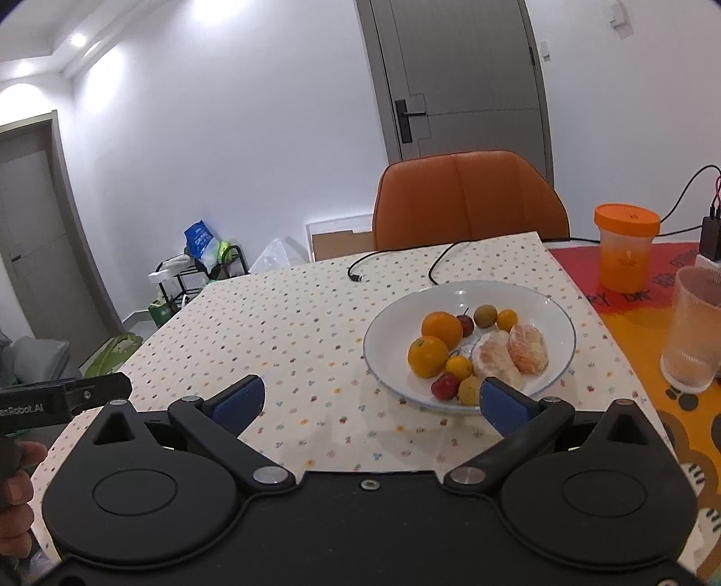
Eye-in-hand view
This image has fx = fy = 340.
The depth gap between the spot at (202,339) and the farther spot at (136,135) is 126.6 cm.
The camera is separated from the spot at (379,347) by 33.3 cm.
In the depth comparison of the spot at (285,261) and the spot at (169,258), the closer one is the spot at (285,261).
